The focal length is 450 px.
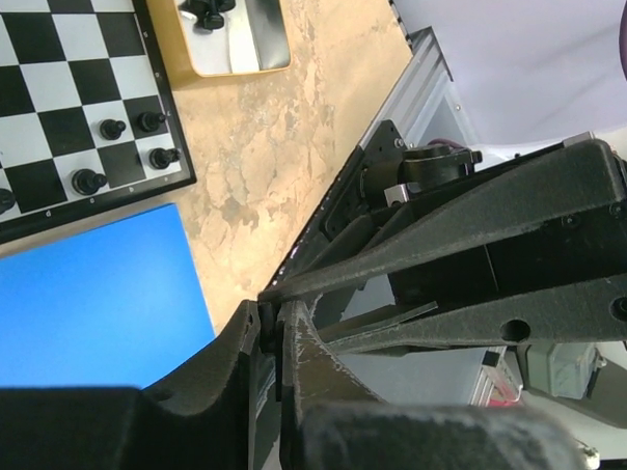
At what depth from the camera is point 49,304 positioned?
312 mm

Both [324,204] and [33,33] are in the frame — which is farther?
[324,204]

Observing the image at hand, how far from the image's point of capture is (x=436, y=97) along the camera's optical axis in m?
0.710

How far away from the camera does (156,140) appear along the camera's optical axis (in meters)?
0.361

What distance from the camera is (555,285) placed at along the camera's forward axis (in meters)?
0.152

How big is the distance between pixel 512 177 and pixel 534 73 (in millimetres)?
615

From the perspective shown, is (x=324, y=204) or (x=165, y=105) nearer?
(x=165, y=105)

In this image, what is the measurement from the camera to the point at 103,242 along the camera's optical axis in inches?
13.17

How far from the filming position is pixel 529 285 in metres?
0.165

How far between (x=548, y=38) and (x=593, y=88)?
0.098 meters

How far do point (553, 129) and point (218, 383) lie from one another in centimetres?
77.9

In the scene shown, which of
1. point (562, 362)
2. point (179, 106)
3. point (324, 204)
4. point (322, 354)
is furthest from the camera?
point (562, 362)

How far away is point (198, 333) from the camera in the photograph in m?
0.396

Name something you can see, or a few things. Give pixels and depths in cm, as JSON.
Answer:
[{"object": "blue sheet", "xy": [10, 304], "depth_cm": 29.5}]

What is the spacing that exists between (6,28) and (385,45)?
1.544 ft

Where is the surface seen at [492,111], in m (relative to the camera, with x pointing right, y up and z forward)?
(0.298, 0.206, 0.749)

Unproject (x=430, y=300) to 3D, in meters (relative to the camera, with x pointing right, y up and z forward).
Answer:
(0.048, -0.027, 0.186)

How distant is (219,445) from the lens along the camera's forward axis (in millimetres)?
46
